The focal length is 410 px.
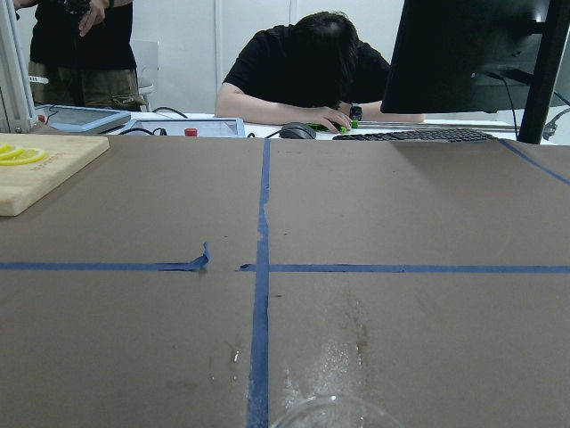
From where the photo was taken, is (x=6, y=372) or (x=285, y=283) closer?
(x=6, y=372)

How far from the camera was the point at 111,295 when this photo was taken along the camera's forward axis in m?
0.292

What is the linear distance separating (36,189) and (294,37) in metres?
0.928

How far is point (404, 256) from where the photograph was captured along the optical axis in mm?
357

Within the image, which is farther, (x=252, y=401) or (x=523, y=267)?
(x=523, y=267)

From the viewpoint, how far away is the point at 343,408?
0.699 ft

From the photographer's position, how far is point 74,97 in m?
1.583

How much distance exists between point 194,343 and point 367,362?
0.343 feet

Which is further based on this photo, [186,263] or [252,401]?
[186,263]

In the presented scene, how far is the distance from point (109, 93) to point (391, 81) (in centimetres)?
126.6

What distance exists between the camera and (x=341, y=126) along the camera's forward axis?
1.172 meters

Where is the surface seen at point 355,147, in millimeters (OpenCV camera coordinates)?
(112, -104, 662)

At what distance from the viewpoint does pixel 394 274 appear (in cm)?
33.0

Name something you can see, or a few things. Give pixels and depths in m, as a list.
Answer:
- person (312,63): 1.144 m

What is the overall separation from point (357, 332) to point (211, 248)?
151 millimetres

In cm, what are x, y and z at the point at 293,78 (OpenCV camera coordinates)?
(2.2, -39.5, 121.0)

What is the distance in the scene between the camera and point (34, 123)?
2.120ft

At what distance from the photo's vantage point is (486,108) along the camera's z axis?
817 mm
